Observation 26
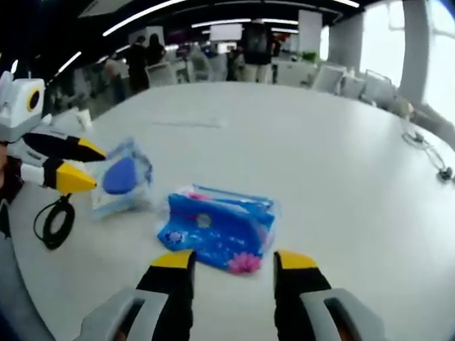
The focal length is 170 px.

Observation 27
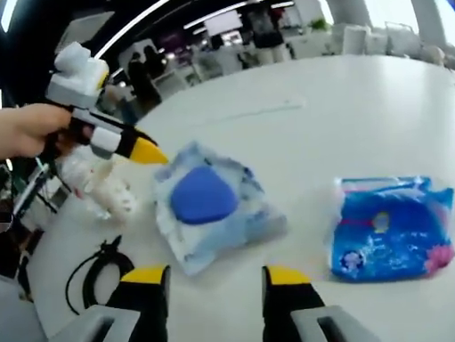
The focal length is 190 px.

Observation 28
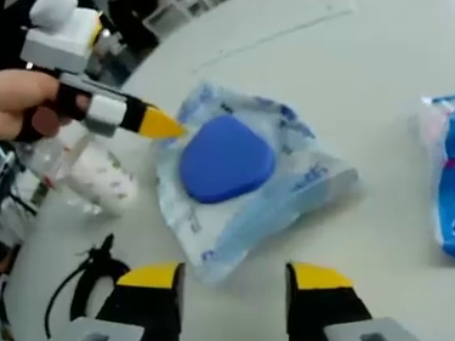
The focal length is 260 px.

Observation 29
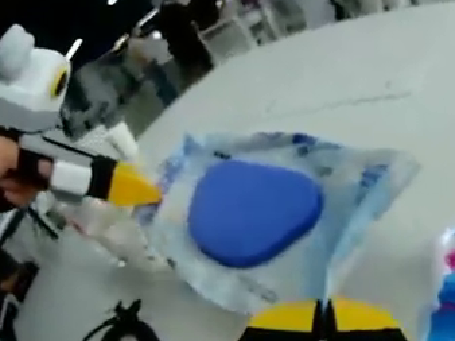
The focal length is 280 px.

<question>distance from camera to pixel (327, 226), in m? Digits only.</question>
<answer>0.14</answer>
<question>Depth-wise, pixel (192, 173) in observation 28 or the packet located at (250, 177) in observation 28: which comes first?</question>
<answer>packet located at (250, 177) in observation 28</answer>
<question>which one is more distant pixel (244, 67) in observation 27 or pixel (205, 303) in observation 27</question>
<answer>pixel (244, 67) in observation 27</answer>
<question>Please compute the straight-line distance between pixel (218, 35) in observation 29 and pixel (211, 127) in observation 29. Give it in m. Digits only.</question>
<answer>2.41</answer>
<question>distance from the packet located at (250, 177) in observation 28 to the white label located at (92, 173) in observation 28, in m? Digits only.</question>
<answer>0.15</answer>
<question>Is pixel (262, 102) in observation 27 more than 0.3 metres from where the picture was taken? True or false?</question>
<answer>true</answer>
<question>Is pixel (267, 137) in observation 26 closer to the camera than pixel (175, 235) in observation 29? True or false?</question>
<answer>false</answer>
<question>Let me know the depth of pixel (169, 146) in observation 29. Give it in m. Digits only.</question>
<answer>0.61</answer>
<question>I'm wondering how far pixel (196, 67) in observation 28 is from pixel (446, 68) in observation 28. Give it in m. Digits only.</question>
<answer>0.41</answer>
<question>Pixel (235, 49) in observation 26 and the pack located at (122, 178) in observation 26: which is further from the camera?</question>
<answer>pixel (235, 49) in observation 26</answer>
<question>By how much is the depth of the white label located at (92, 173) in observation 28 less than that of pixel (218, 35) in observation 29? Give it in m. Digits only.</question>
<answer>2.39</answer>
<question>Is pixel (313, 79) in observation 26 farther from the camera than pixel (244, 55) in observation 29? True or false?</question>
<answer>true</answer>
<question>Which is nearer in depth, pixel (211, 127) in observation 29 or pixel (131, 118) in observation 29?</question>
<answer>pixel (211, 127) in observation 29</answer>
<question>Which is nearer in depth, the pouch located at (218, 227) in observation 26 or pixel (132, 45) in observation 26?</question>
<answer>pouch located at (218, 227) in observation 26</answer>
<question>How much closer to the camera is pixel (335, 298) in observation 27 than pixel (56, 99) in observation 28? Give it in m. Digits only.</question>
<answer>0.08</answer>
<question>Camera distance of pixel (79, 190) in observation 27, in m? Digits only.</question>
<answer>0.24</answer>
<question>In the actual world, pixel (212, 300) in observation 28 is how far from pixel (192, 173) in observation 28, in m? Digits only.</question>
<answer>0.11</answer>
